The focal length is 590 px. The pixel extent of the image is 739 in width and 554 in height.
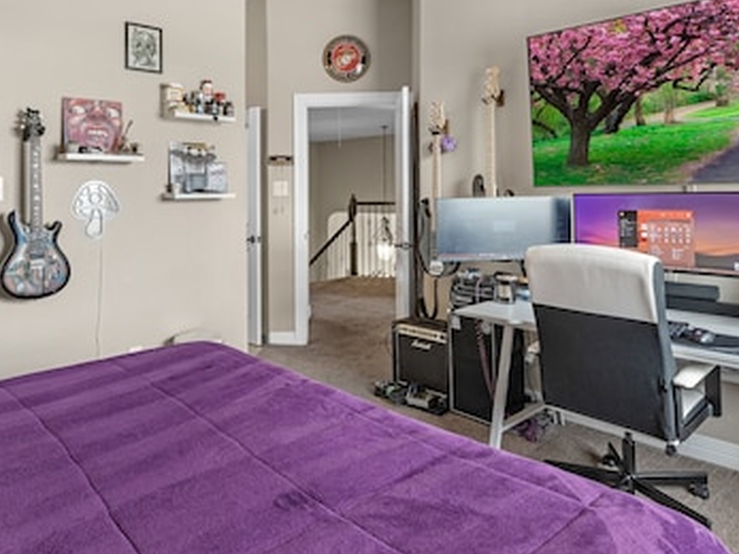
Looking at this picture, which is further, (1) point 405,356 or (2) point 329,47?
(2) point 329,47

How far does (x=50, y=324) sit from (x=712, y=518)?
3.04m

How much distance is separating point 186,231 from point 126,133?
0.66 metres

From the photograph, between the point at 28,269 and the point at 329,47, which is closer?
the point at 28,269

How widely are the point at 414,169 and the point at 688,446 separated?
2499 mm

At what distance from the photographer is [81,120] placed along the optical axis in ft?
9.62

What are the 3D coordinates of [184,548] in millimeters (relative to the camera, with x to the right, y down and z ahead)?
(-302, 435, 972)

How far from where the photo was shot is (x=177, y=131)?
3341 mm

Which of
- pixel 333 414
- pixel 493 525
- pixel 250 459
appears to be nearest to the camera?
pixel 493 525

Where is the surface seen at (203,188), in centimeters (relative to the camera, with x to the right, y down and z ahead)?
(-101, -54, 345)

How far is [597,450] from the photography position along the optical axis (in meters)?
2.92

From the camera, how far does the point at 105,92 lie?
9.91 ft

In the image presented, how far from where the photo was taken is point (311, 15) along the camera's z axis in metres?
4.67

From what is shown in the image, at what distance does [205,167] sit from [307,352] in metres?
1.85

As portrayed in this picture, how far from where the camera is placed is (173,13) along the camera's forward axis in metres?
3.25

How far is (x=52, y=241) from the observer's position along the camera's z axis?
2858 millimetres

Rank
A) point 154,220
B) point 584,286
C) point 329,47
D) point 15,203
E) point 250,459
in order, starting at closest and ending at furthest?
point 250,459
point 584,286
point 15,203
point 154,220
point 329,47

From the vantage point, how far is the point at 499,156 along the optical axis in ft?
11.4

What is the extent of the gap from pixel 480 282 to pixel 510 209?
432 mm

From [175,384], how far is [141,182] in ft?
6.05

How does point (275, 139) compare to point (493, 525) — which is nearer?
point (493, 525)

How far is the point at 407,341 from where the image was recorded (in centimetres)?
367

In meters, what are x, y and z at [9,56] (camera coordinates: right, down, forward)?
(-1.74, -1.07, 2.68)
